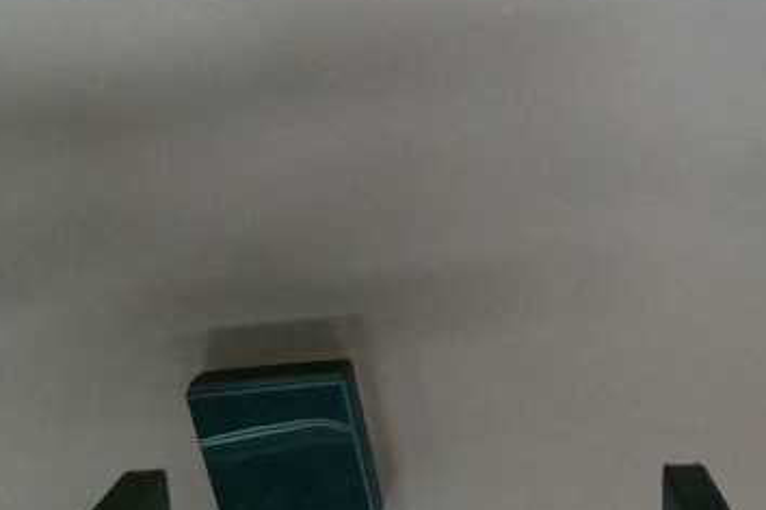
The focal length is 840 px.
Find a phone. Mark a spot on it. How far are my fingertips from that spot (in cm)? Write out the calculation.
Where the fingertips would meet: pixel (417, 482), depth ≈ 16.4 cm
Phone: pixel (286, 454), depth ≈ 36.1 cm
Ahead = object depth − fingertip depth = 36.1 − 16.4 = 19.7 cm
Right of the fingertips ≈ -6.9 cm
Down from the fingertips ≈ 6.0 cm
Straight-line distance = √(ahead² + right² + down²) = √(19.7² + (-6.9)² + 6.0²) = 21.7 cm
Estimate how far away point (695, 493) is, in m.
0.134
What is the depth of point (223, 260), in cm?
35.7
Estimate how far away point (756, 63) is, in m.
0.311
